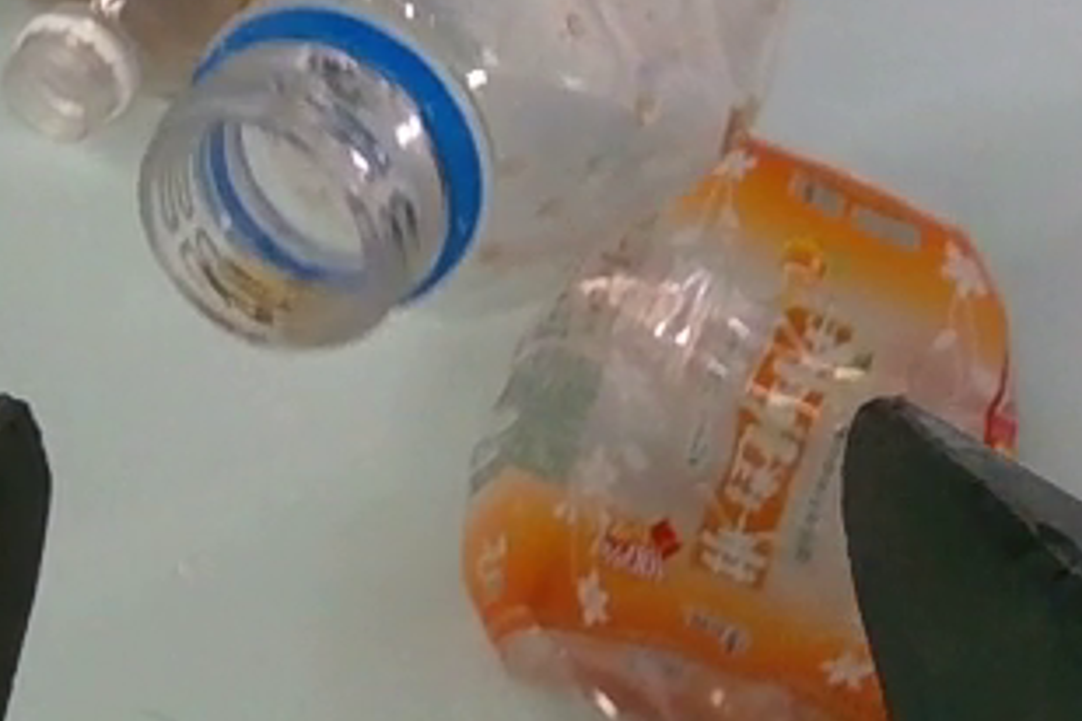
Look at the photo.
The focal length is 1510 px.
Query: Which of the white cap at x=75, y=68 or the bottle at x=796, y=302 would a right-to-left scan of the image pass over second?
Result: the white cap
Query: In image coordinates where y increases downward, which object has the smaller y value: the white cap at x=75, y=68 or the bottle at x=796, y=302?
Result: the white cap
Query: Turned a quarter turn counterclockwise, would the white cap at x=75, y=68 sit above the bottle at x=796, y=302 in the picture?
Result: no
